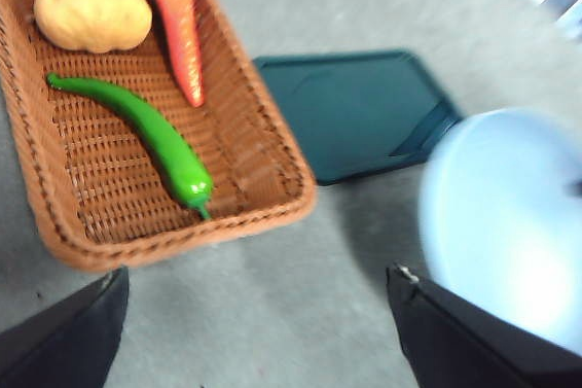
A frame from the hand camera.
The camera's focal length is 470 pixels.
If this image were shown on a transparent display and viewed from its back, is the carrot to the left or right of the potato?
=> left
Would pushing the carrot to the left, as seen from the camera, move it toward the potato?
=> yes
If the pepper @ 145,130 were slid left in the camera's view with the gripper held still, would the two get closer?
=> no
